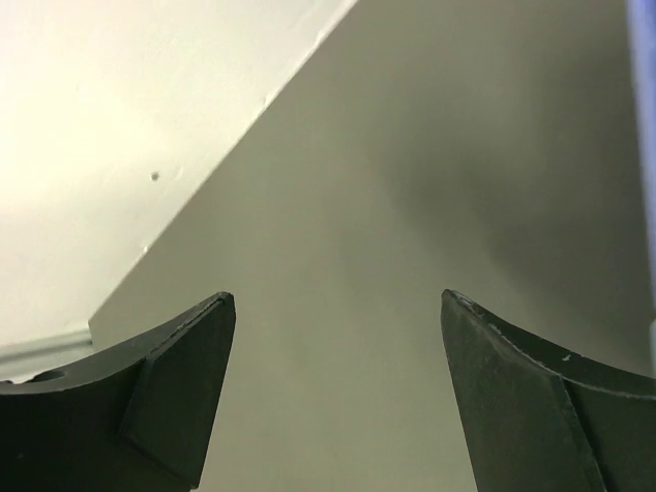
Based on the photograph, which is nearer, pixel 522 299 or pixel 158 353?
pixel 158 353

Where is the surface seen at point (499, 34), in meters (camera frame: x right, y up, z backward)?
(0.069, 0.085, -0.161)

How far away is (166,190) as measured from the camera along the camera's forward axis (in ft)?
0.975

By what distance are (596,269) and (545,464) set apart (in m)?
0.097

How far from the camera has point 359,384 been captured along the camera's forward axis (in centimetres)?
21.6

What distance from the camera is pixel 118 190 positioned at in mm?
277

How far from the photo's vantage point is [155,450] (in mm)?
87

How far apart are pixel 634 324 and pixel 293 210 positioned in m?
0.172

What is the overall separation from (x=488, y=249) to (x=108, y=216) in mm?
267

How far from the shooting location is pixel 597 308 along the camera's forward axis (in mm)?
143

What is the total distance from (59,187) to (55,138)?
0.047 m

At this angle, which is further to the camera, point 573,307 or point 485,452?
point 573,307

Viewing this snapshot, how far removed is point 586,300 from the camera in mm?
145

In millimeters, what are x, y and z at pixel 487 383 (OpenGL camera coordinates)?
(39, -34, -99)

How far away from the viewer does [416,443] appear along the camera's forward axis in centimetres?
19.4

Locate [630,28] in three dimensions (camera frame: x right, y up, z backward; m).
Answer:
(0.102, 0.073, -0.133)

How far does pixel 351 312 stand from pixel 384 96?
0.366 ft

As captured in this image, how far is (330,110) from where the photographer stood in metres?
0.221

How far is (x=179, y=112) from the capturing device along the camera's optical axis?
0.768ft

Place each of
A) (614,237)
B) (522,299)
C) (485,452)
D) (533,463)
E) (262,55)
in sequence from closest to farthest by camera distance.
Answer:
(533,463) < (485,452) < (614,237) < (522,299) < (262,55)

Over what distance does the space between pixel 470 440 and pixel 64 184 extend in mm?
266

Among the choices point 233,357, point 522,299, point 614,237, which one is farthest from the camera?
point 233,357
